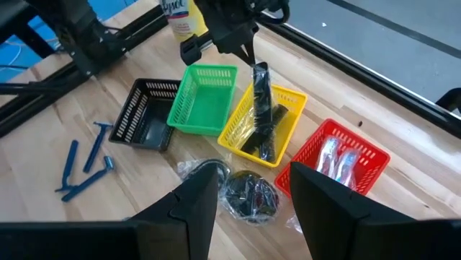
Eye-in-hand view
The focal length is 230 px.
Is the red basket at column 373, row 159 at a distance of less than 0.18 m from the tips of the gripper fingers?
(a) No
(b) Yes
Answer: a
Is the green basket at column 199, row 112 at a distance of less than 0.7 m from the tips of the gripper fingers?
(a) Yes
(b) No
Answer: a
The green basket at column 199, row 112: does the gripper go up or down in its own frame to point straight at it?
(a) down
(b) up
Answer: a
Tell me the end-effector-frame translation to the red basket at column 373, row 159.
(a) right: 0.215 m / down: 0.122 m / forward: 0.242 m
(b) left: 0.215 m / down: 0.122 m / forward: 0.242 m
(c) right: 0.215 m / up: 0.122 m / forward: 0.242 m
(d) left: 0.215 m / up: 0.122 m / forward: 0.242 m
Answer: a
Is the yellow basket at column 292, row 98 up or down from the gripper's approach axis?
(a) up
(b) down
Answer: b
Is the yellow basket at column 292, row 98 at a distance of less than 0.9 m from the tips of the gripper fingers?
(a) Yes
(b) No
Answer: a
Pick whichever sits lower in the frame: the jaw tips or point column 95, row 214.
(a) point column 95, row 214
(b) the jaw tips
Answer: a
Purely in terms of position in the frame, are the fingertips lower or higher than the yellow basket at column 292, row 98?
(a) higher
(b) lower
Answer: b
